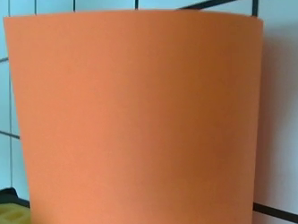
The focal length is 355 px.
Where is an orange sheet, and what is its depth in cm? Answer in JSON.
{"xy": [139, 179], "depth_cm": 12.1}
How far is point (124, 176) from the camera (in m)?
0.122
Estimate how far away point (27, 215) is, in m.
0.178
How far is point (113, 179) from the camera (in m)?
0.123
